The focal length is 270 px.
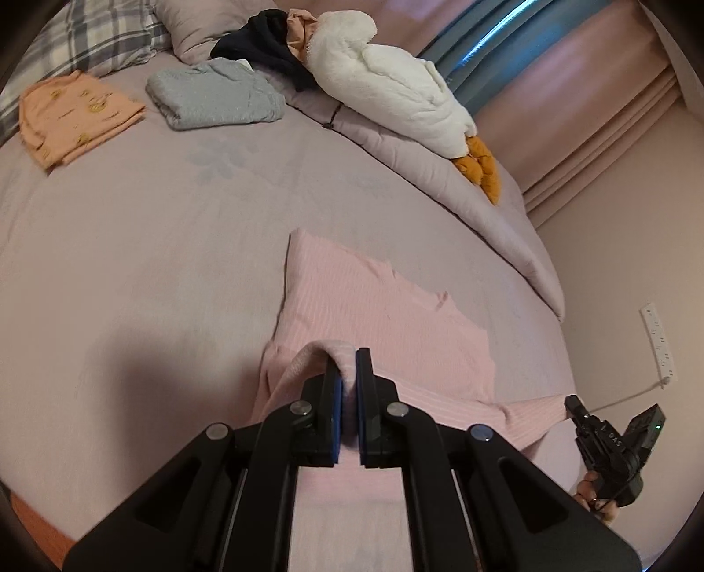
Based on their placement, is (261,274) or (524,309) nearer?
(261,274)

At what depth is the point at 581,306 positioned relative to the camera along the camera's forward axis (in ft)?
3.660

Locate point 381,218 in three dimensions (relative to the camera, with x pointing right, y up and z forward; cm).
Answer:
(4.8, 11.7, 44.8)

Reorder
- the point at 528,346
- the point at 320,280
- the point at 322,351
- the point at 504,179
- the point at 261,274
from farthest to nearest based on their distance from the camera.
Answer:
the point at 504,179 → the point at 528,346 → the point at 320,280 → the point at 261,274 → the point at 322,351

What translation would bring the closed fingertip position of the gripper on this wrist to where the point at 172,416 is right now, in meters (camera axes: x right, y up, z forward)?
(-0.138, -0.064, 0.024)

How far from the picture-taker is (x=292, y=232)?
1.031 ft

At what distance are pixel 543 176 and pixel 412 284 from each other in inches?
58.91

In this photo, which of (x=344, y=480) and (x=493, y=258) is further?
(x=493, y=258)

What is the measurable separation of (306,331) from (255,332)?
0.160 ft

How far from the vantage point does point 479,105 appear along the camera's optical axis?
1028 millimetres

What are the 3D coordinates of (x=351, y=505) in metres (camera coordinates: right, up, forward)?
(-0.002, -0.196, 0.184)

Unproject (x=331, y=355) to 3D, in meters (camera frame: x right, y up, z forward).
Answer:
(-0.009, -0.028, 0.108)

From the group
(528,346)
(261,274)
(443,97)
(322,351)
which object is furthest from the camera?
(528,346)

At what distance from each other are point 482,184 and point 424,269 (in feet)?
1.858

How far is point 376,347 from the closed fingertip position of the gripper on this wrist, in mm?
171

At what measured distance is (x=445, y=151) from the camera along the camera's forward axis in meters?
0.633

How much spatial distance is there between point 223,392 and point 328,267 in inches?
7.27

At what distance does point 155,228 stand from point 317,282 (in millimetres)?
188

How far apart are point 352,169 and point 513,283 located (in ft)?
1.832

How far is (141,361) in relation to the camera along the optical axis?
15.9 centimetres

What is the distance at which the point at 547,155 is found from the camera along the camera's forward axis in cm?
111.9

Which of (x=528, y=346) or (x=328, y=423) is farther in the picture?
(x=528, y=346)

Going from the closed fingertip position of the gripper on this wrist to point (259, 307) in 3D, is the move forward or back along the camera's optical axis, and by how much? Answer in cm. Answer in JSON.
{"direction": "forward", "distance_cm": 11.6}

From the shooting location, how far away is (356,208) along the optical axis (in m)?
0.420

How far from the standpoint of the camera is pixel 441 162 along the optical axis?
601mm

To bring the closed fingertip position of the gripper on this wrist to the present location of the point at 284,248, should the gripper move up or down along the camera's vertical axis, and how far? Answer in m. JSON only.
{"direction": "up", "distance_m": 0.079}

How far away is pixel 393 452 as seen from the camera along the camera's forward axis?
62 millimetres
